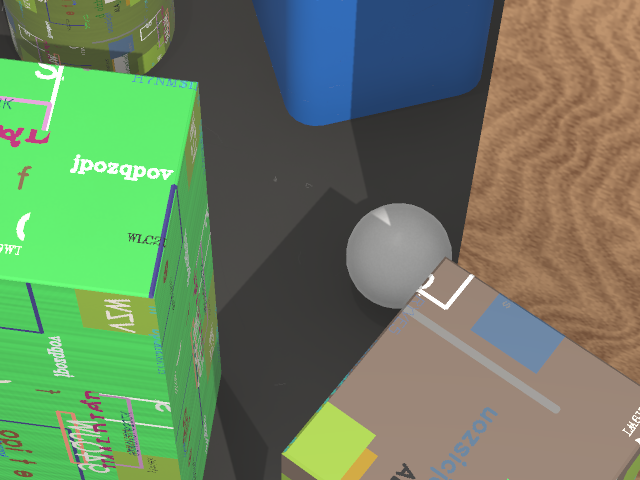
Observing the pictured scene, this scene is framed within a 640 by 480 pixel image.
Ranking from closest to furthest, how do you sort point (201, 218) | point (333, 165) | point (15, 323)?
1. point (15, 323)
2. point (201, 218)
3. point (333, 165)

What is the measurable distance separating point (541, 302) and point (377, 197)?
0.626ft

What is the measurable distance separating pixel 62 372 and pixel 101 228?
0.061 metres

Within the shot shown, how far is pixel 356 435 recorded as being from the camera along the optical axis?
445mm

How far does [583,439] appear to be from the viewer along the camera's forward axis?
446 mm

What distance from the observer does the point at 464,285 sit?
1.532 feet

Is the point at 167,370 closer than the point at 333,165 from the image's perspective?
Yes

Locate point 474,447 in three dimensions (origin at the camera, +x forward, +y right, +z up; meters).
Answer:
(0.444, 0.039, -0.053)

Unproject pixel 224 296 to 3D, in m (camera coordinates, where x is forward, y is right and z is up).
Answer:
(0.680, -0.037, -0.022)

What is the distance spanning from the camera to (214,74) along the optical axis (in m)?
0.730

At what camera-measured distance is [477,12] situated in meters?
0.678

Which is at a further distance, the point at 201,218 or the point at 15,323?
the point at 201,218

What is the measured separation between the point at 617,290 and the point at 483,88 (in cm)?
24.7

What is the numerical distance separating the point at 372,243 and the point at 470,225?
0.151m

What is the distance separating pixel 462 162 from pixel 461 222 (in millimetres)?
28

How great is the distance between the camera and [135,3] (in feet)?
2.231

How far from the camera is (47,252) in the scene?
18.25 inches

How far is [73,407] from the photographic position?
0.531 meters

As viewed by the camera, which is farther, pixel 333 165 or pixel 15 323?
pixel 333 165

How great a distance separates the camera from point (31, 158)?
478 mm

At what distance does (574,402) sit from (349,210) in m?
0.260

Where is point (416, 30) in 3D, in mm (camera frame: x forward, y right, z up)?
(677, 37, 81)

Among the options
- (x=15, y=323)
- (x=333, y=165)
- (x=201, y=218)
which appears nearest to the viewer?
(x=15, y=323)
